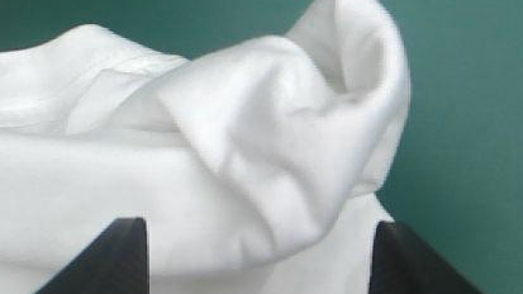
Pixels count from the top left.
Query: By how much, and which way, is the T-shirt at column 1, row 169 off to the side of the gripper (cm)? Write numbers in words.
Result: left by seven centimetres
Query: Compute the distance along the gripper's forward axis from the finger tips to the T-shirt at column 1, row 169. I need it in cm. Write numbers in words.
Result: four centimetres
